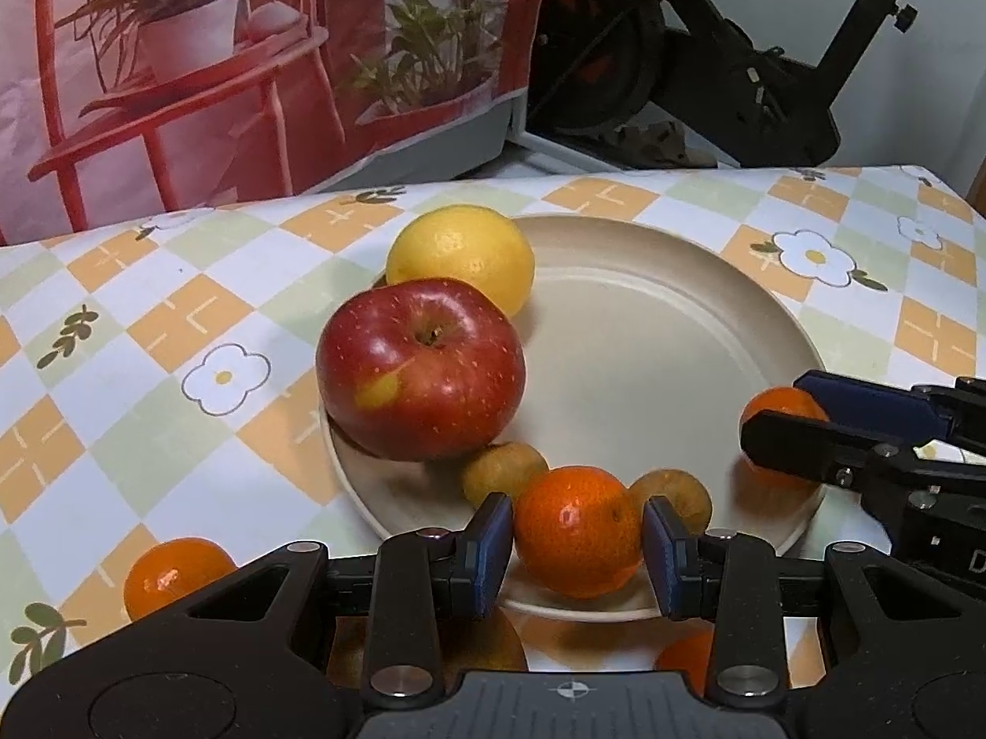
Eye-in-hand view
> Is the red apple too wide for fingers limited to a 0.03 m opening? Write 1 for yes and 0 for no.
1
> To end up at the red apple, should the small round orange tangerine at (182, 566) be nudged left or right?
Right.
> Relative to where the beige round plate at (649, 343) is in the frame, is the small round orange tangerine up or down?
Down.
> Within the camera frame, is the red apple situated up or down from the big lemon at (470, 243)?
Down.
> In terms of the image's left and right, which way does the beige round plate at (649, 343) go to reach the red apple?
Left.
